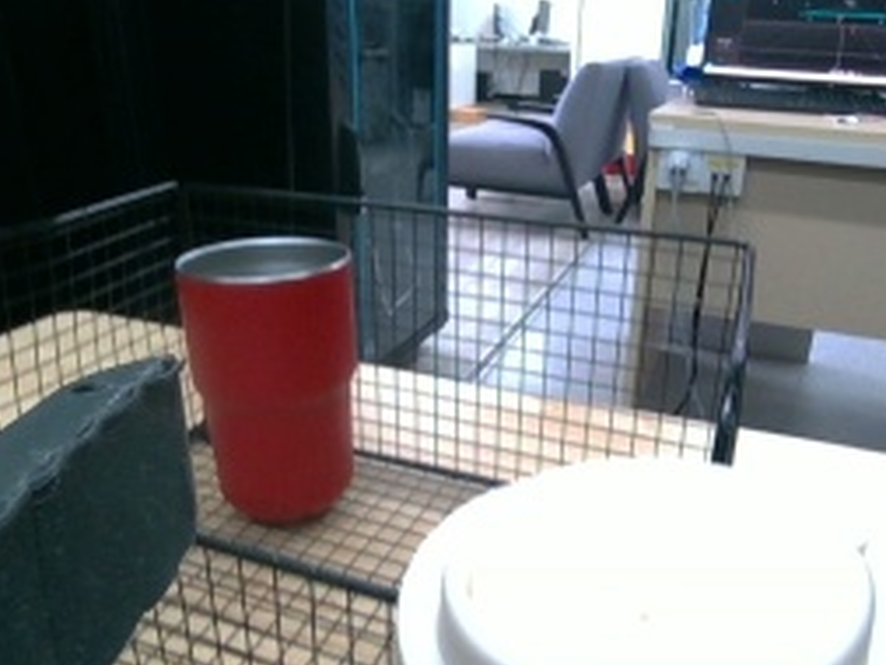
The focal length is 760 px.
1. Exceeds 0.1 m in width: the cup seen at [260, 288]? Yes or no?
no
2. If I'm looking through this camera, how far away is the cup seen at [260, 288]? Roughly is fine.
34 cm
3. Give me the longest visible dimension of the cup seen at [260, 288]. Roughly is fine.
15 cm
